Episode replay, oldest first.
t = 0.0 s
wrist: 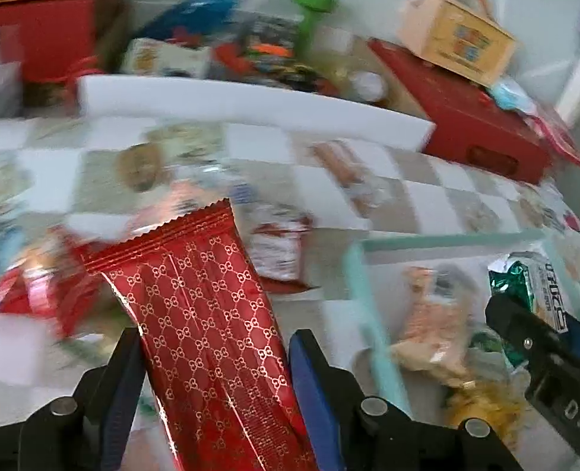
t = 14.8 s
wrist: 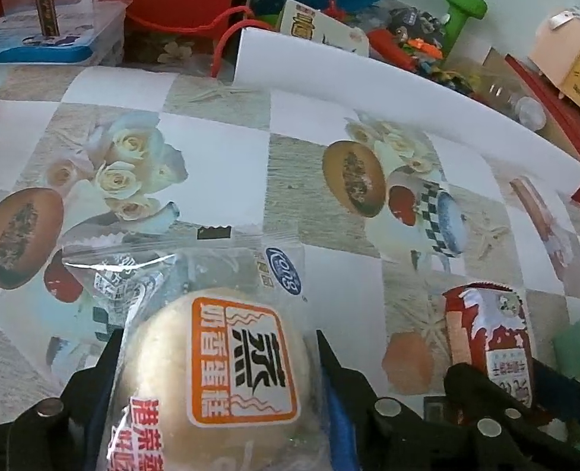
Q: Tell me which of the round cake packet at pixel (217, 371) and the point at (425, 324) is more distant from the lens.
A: The point at (425, 324).
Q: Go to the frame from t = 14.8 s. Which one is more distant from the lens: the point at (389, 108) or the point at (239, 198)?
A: The point at (389, 108) is deeper.
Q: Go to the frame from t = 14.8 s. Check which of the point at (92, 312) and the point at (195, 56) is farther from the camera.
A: It's the point at (195, 56).
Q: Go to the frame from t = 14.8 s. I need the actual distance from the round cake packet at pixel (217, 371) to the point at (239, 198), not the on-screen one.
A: The distance is about 108 mm.
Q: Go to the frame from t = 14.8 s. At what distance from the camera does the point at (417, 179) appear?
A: 218 mm from the camera.
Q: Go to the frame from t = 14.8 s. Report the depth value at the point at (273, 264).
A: The depth is 109 mm.
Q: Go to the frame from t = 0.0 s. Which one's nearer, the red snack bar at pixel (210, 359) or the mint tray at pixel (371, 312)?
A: Should be the red snack bar.
